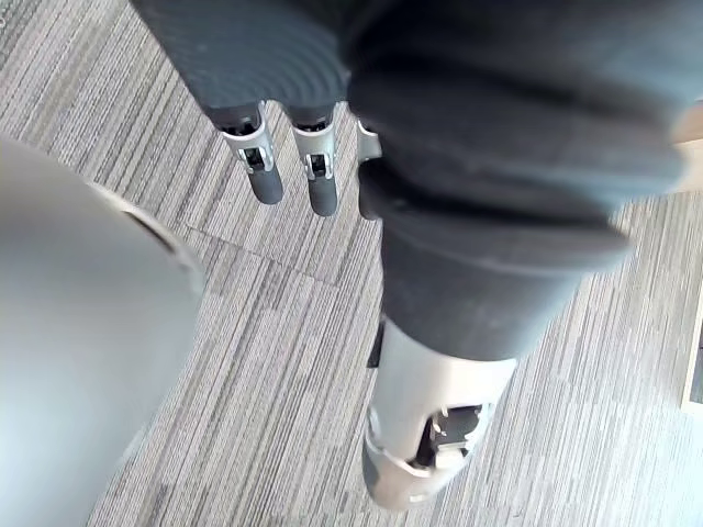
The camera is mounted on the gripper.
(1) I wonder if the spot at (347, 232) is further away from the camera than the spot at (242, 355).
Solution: Yes.
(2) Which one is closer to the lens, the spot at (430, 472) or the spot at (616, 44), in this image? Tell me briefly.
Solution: The spot at (616, 44) is the nearer one.
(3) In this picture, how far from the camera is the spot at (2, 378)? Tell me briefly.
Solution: It's 0.091 m away.
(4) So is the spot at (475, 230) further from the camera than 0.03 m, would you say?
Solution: Yes.
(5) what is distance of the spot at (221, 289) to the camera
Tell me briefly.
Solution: 0.575 m.
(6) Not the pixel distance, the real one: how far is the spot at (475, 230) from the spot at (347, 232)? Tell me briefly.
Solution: Estimated: 0.678 m.
